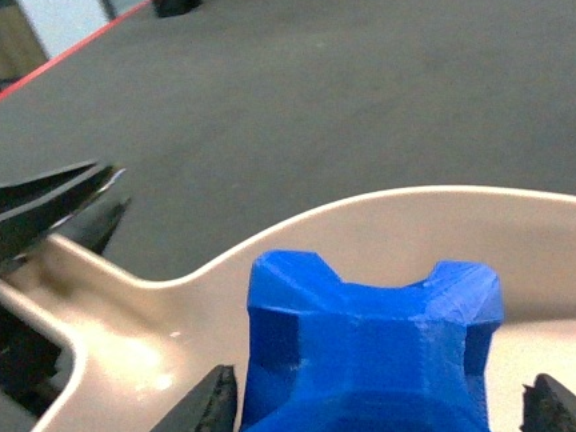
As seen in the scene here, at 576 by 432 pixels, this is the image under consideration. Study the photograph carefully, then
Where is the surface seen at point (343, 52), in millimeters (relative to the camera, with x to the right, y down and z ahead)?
(92, -267, 876)

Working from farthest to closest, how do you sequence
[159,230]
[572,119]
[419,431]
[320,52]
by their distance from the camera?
[320,52], [159,230], [572,119], [419,431]

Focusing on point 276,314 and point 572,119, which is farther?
point 572,119

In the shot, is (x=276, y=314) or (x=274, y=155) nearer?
(x=276, y=314)

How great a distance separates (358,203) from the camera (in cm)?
19.9

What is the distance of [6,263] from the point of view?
188 millimetres

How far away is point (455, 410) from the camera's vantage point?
0.241 feet

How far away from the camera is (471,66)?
2.393 feet

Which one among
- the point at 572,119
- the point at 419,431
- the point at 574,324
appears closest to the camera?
the point at 419,431

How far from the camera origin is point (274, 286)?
88mm

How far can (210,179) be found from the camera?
642 mm

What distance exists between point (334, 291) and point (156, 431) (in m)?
0.034

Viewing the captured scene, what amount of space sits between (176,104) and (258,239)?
708mm

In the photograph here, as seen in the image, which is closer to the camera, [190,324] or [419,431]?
[419,431]

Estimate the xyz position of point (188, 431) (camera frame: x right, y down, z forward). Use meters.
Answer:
(-0.014, 0.030, 0.074)

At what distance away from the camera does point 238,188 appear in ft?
2.014

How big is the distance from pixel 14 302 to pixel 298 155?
48.2cm

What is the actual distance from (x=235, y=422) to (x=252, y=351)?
0.015m

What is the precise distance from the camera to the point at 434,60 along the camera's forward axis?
0.774 meters

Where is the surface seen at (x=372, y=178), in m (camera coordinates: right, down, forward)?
(0.090, -0.040, 0.557)

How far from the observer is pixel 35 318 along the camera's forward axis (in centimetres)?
18.0

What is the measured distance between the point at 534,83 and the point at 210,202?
42.3 centimetres

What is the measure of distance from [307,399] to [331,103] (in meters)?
0.689
